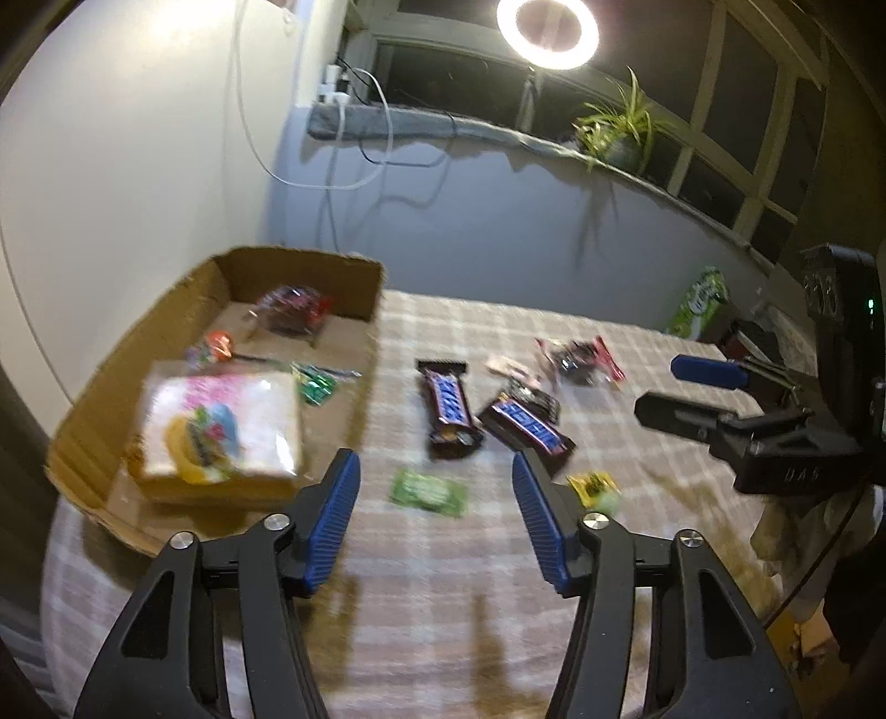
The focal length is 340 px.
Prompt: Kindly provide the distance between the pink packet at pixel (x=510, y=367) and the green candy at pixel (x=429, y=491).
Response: 0.145 metres

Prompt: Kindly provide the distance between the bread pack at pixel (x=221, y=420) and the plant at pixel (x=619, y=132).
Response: 0.859 metres

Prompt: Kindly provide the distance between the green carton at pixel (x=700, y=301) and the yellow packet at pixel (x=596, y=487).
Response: 0.913 metres

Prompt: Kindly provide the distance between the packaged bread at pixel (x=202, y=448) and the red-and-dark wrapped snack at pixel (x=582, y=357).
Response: 0.306 metres

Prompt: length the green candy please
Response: 0.048 metres

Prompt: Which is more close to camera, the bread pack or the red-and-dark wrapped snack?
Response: the bread pack

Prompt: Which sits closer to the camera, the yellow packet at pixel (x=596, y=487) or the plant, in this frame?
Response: the yellow packet

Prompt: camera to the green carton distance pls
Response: 0.772 metres

